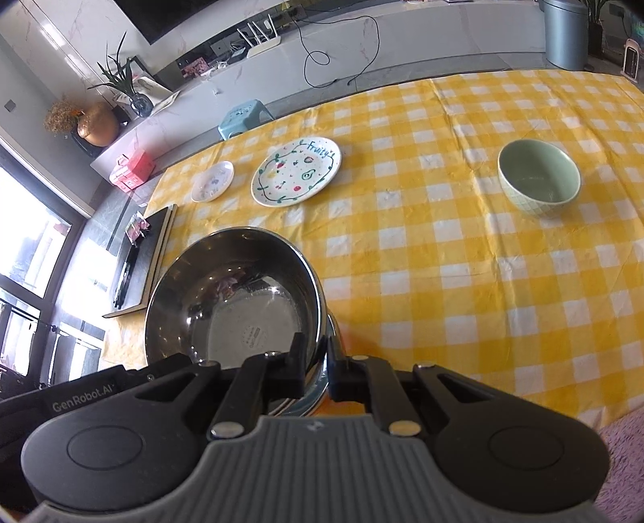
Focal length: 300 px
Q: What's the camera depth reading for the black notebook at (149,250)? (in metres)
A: about 0.473 m
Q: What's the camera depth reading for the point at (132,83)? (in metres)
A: about 1.368 m
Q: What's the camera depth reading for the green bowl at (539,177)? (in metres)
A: about 0.266 m
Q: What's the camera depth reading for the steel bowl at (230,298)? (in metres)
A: about 0.196 m
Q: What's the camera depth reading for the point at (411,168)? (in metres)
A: about 0.362 m
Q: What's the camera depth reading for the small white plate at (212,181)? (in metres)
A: about 0.525 m
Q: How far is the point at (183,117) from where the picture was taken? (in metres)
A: about 1.521 m
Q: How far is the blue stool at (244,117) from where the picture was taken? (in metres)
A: about 1.196 m
